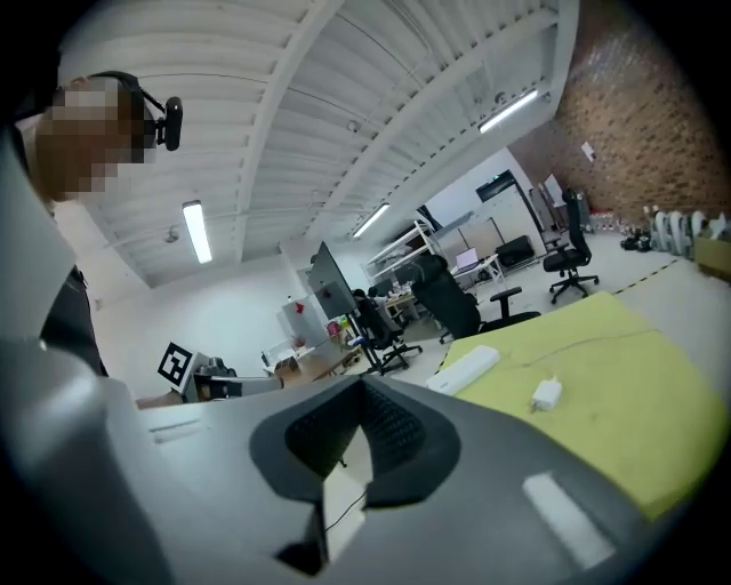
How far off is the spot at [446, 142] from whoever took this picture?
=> 2.37m
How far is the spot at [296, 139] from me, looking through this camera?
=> 1.46m
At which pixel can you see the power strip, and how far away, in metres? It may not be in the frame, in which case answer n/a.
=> [467, 366], 0.42m
